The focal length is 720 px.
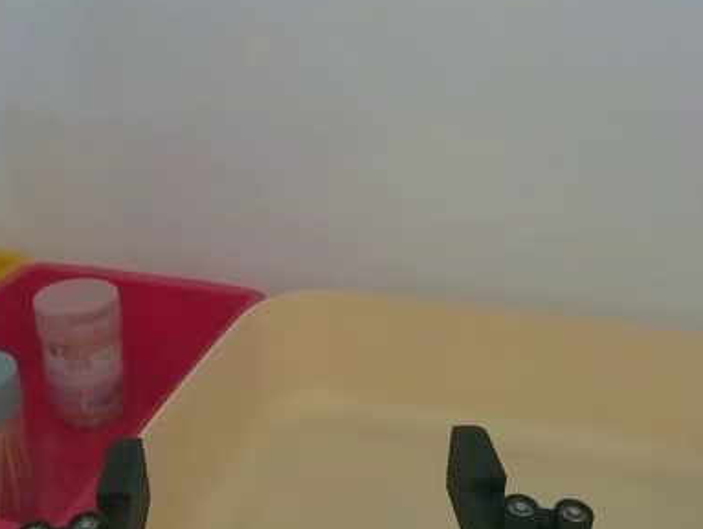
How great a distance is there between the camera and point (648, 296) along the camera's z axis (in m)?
0.453

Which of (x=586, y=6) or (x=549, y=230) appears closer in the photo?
(x=586, y=6)

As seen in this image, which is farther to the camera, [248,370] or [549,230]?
[549,230]

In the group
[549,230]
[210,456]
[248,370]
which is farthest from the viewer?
[549,230]

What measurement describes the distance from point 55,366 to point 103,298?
0.153ft

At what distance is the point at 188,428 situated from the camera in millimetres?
331

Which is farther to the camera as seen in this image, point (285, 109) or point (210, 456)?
point (285, 109)

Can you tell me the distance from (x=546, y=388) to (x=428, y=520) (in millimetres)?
109

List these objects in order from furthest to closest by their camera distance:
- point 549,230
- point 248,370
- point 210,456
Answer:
point 549,230
point 248,370
point 210,456

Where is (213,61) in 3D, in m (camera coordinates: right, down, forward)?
(-0.090, -0.133, 0.471)

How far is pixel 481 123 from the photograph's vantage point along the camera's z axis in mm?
444

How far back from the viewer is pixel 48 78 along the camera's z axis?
503 millimetres

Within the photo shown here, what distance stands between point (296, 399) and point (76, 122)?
10.23 inches

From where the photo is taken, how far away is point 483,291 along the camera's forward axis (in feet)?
1.567

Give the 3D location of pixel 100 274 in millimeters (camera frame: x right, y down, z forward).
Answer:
(-170, 7, 473)

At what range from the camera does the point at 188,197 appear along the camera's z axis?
0.510 meters

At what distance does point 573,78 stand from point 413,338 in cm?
17.1

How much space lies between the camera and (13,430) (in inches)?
12.79

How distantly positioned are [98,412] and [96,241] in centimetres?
17.9

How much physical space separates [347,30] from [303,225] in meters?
0.129

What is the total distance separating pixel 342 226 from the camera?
491 mm

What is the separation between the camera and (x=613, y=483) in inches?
15.38

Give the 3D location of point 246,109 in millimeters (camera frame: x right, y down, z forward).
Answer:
(-70, -102, 478)
